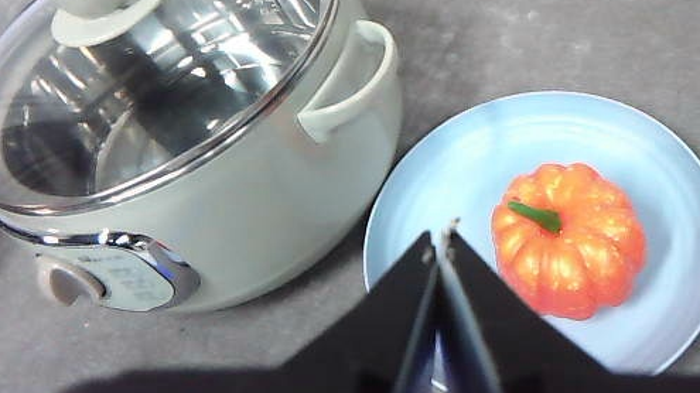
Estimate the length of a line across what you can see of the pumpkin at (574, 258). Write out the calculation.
Physical size ~ 7.7 cm
Edge pixels: (535, 169), (597, 310)
Apparent size = sqrt((597 - 535)**2 + (310 - 169)**2) = 154 px
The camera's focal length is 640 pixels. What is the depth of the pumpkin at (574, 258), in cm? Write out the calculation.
Distance from the camera = focal length * physical size / apparent size = 640 * 7.7 / 154 = 32.0 cm
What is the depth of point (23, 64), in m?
0.406
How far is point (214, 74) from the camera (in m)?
0.479
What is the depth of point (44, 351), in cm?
42.3
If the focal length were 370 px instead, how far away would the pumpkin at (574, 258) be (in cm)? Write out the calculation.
Distance from the camera = focal length * physical size / apparent size = 370 * 7.7 / 154 = 18.5 cm
